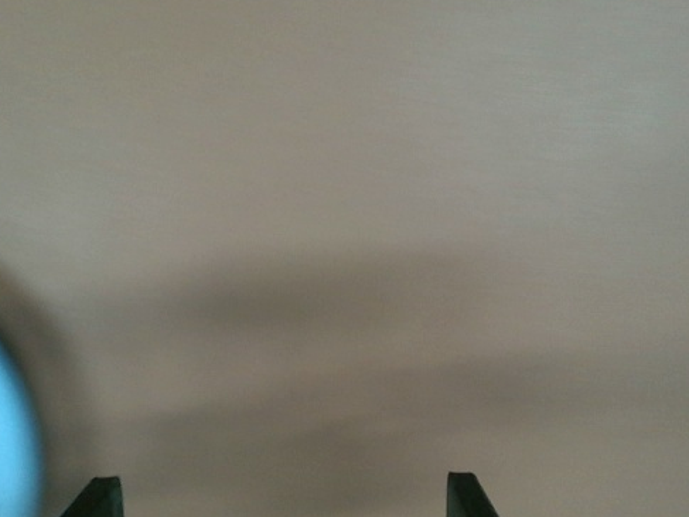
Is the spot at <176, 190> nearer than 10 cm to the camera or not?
no

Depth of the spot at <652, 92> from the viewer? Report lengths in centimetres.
About 20.8 cm from the camera.

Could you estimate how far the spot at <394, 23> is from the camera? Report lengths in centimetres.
Somewhere near 21.3 cm.

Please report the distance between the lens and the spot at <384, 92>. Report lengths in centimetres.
21.7 cm.

